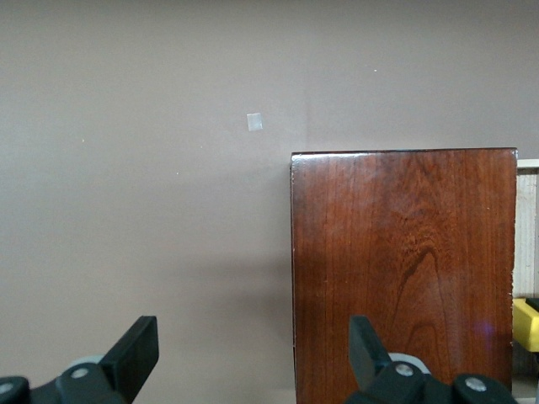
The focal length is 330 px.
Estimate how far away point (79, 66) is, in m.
0.582
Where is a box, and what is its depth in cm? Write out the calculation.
Position in the image: (404, 269)
Endpoints: (292, 278), (512, 274)
Size in the image = √((512 - 292)² + (278 - 274)²) = 220 px
Physical size ≈ 25.5 cm
Depth = focal length × physical size / size in the image = 330 × 25.5 / 220 = 38.2 cm
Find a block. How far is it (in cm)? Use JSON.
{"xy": [526, 325], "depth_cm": 41.9}
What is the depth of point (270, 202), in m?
0.587
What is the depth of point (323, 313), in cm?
38.3
